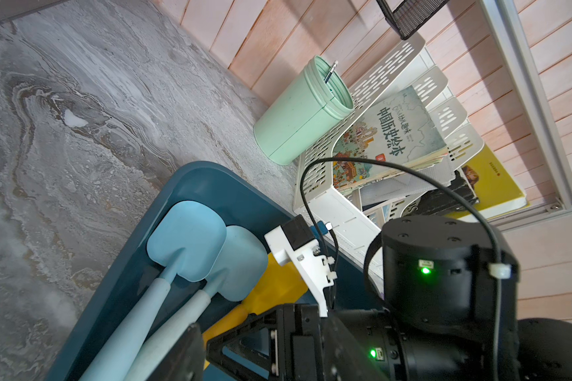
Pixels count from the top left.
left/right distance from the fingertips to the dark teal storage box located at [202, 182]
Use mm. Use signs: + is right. -67
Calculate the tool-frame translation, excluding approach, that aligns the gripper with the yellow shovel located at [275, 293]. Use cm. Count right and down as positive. +1.2, +10.5
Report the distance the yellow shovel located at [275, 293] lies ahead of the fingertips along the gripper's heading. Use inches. 4.4
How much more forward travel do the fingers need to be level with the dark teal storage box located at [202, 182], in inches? 6.4
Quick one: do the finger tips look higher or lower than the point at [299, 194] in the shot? lower
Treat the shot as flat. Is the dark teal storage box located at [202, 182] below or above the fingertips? above
